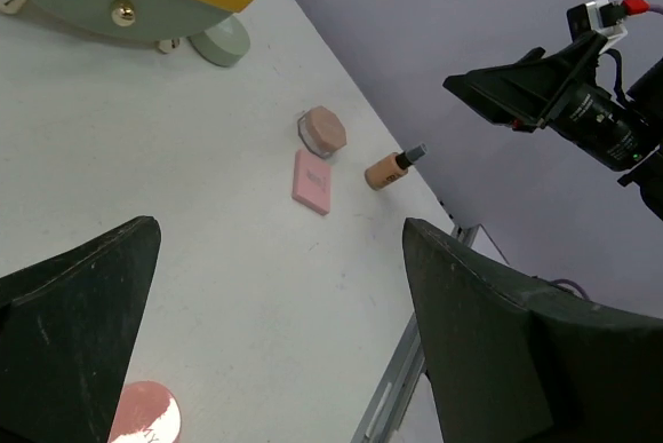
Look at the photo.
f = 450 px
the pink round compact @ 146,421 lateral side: left
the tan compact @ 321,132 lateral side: right
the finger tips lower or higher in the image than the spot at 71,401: higher
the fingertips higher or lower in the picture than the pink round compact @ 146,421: higher
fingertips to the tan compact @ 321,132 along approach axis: 33.3 cm
